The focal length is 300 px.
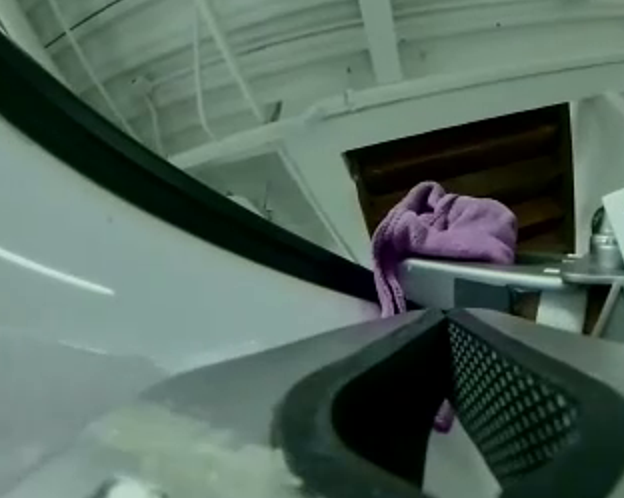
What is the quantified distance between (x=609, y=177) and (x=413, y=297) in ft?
5.739

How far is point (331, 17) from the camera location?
999 mm

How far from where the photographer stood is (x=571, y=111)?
3.725 ft

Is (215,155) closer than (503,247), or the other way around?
(503,247)

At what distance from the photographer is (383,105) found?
108.6cm

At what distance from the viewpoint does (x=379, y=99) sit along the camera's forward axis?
41.75 inches

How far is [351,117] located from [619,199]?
1.189 meters

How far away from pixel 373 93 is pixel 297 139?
1.262ft

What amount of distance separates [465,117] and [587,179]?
3.222 ft

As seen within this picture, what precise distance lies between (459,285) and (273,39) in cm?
131.9

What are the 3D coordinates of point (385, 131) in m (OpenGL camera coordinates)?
(0.290, 0.495, -1.209)

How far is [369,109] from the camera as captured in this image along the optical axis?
1.108 metres

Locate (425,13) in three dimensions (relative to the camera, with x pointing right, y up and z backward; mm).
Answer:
(388, 938, -917)

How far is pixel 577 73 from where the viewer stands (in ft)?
2.665

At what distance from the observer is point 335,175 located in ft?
4.829

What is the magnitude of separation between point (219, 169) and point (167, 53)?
0.630 meters

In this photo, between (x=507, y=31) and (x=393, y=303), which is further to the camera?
(x=507, y=31)

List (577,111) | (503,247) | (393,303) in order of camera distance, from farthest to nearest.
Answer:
1. (577,111)
2. (393,303)
3. (503,247)

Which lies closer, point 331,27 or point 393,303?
point 393,303

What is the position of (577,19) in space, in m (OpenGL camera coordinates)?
(1.170, 1.044, -0.760)

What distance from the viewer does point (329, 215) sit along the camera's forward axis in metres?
1.774

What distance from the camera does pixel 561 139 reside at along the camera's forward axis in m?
1.198

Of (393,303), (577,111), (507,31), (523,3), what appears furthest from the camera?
(577,111)
